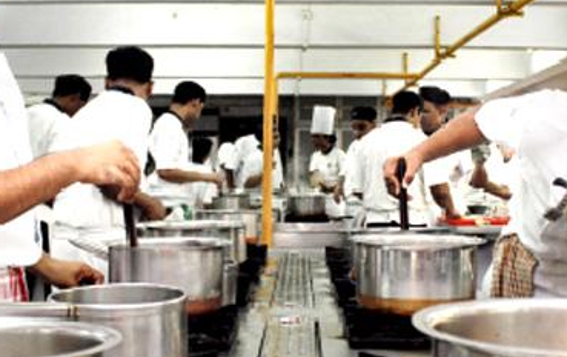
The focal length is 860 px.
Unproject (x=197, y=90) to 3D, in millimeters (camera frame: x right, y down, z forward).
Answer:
(-478, -491, 4800)

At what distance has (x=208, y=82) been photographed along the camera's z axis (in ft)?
35.1

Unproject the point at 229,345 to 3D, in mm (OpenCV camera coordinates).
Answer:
(-94, 293, 1511)

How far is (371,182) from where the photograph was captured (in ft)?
16.7

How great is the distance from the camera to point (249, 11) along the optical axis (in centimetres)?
708

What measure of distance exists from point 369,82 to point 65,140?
26.5 feet

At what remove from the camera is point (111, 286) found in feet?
3.87

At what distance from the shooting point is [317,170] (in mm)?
9105

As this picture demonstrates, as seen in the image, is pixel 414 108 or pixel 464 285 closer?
pixel 464 285

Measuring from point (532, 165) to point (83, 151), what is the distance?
1161 mm

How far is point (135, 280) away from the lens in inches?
55.3

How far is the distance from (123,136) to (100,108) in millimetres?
175

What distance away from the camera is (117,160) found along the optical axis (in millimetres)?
1164

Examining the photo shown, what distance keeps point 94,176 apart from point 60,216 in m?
2.13

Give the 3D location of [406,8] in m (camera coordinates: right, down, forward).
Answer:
(0.98, -1.35, 6.83)

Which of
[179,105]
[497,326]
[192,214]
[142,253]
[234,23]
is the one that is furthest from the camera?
[234,23]

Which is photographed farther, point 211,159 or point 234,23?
point 211,159

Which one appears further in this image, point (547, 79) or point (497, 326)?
point (547, 79)

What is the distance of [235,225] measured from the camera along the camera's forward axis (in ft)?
6.91

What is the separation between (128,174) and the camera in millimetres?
1184

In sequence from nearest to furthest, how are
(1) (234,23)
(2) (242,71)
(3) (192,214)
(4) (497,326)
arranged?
(4) (497,326)
(3) (192,214)
(1) (234,23)
(2) (242,71)

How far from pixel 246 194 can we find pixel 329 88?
511cm

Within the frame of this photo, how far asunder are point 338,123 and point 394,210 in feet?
24.1
